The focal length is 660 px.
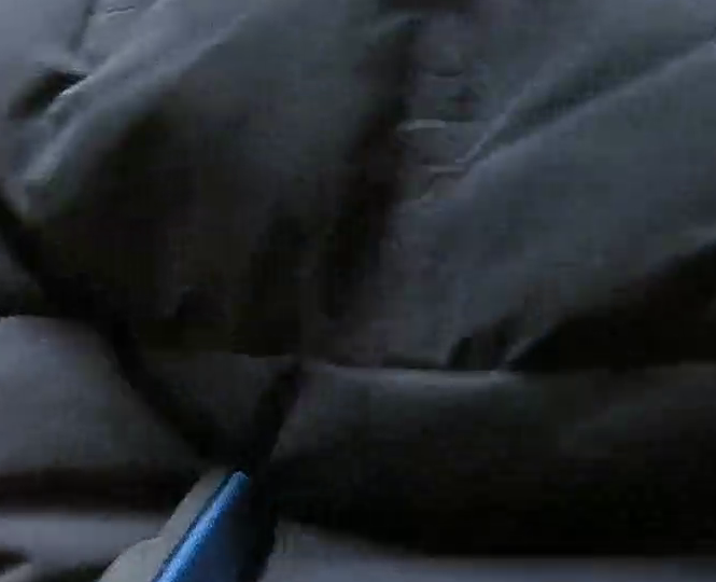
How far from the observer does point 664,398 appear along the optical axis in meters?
0.078

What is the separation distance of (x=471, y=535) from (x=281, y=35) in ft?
0.261

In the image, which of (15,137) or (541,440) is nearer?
(541,440)

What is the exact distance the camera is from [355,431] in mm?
92

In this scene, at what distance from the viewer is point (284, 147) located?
92mm

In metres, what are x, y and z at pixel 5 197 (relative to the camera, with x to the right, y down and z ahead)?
(-0.063, -0.016, 0.105)

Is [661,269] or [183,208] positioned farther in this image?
[183,208]

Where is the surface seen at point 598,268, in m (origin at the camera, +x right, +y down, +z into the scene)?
(0.029, -0.003, 0.075)

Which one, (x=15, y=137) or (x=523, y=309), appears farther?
(x=15, y=137)

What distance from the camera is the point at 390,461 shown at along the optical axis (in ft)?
0.302

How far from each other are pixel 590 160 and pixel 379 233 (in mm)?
30

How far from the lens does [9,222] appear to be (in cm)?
10.5

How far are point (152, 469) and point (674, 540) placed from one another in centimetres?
8.5

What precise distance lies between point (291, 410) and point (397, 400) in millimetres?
17

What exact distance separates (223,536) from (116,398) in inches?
1.09

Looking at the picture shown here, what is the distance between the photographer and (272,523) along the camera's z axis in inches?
4.23

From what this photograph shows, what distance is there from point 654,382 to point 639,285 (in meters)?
0.014

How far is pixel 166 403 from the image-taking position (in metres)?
0.103

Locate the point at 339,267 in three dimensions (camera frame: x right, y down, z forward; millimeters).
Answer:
(-3, -3, 92)

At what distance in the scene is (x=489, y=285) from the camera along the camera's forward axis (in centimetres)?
8.3

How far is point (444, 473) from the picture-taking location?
0.090 metres
